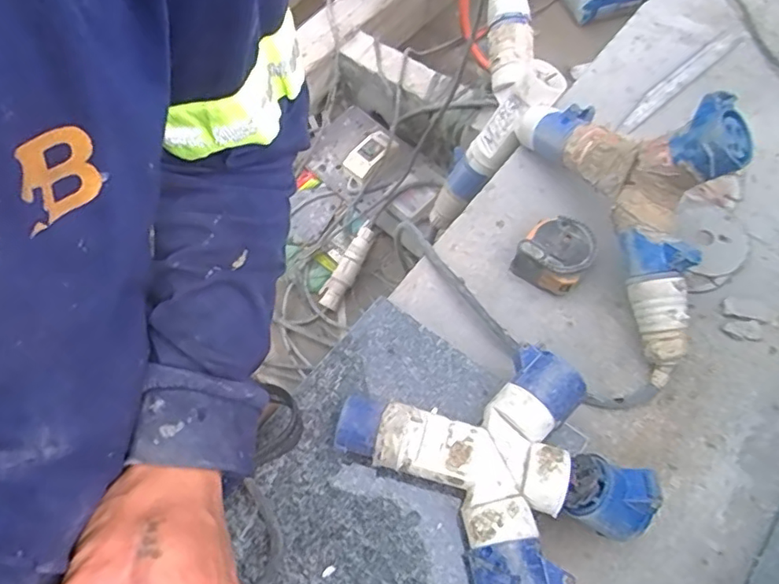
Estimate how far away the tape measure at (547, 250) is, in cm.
56.7
